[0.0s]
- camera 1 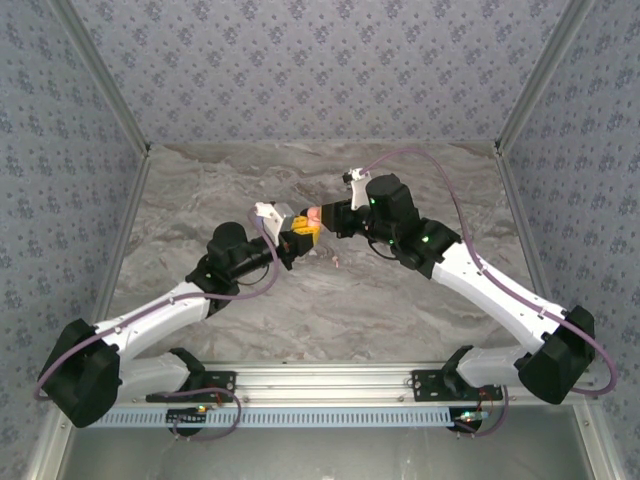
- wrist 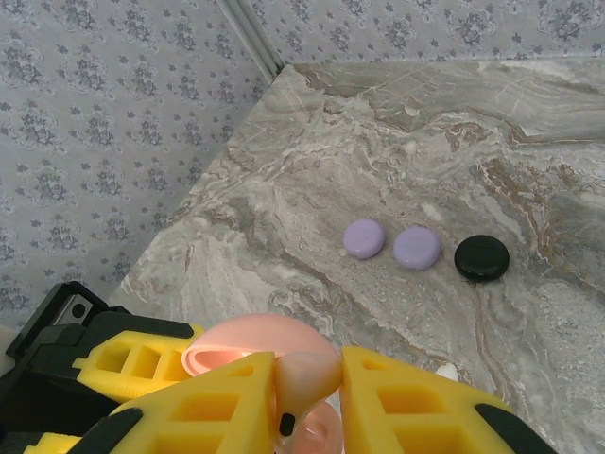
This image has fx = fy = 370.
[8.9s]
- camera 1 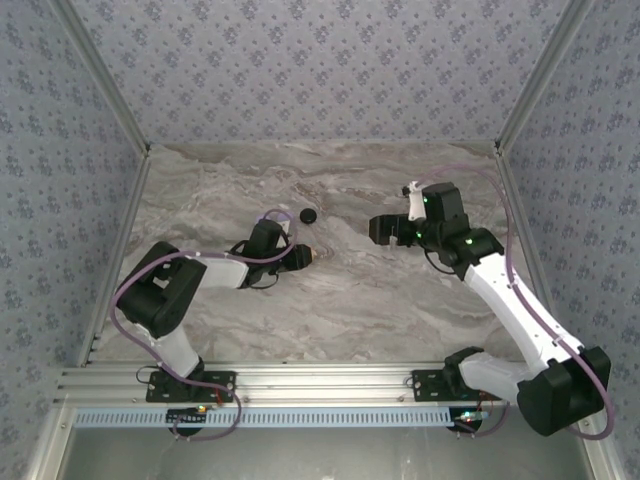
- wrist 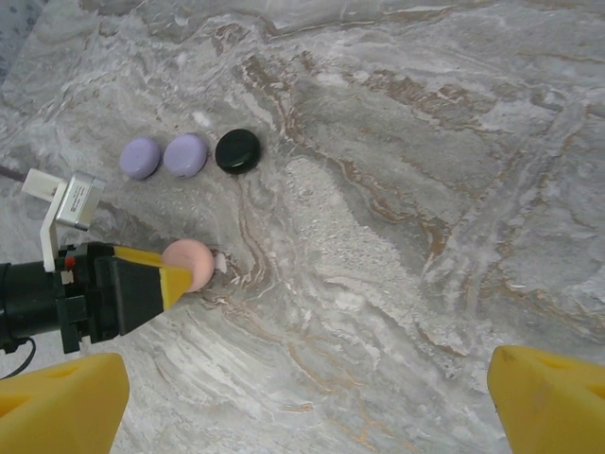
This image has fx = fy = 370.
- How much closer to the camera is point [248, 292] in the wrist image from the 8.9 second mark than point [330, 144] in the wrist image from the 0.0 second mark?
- 23.6cm
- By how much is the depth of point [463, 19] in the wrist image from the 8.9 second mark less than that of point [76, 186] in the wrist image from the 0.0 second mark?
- 24.7cm
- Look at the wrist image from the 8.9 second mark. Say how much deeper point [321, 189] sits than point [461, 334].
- 7.8cm
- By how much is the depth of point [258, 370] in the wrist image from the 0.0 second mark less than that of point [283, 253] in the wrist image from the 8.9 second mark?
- 25.8cm
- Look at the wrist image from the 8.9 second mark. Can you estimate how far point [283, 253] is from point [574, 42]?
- 30.9cm
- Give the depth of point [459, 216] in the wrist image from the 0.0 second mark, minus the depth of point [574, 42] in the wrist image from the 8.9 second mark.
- 9.8cm
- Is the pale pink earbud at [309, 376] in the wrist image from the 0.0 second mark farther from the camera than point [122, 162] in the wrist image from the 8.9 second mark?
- no
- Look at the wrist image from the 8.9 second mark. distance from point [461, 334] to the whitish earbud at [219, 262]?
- 22.0cm
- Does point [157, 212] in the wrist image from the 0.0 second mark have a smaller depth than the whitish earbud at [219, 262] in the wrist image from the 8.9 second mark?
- no
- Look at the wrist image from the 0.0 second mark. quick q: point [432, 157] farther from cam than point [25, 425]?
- yes
